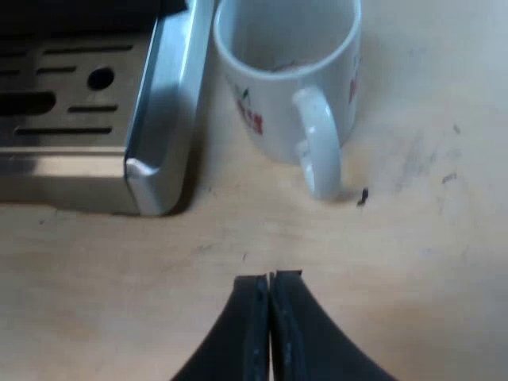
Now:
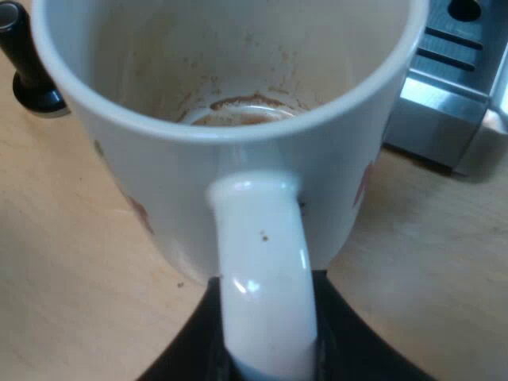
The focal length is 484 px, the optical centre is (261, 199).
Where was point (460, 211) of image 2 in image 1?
[169, 241]
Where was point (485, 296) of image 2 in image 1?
[198, 307]
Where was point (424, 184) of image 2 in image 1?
[136, 229]
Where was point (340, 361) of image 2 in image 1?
on the gripper
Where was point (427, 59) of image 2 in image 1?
[73, 134]
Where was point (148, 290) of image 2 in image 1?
out of view
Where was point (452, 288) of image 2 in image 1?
[171, 311]
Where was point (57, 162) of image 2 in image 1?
out of view
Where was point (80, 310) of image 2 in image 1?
out of view
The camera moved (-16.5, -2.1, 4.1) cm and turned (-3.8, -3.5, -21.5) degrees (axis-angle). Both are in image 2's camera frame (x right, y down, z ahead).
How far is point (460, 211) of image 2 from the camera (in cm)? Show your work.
Match in image 1: (169, 241)
Lens distortion: small
With the camera's turn undone = (169, 241) rotated by (3.8, 3.5, 21.5) degrees = (196, 179)
Disparity in x = 196 − 460 = -264 px
Pixels from centre = 196 − 261 = -65 px
Depth = (focal length × move right − pixels from centre × move ahead) / disparity = (484 × (-16.5) − (-65) × 4.1) / (-264) = (-7986 − (-266.5)) / (-264) = -7719.5 / (-264) = 29.2 cm
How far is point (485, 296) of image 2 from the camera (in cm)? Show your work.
Match in image 1: (198, 307)
Lens distortion: small
With the camera's turn undone = (198, 307) rotated by (3.8, 3.5, 21.5) degrees = (199, 249)
Disparity in x = 199 − 485 = -286 px
Pixels from centre = 199 − 261 = -62 px
Depth = (focal length × move right − pixels from centre × move ahead) / disparity = (484 × (-16.5) − (-62) × 4.1) / (-286) = (-7986 − (-254.2)) / (-286) = -7731.8 / (-286) = 27.0 cm
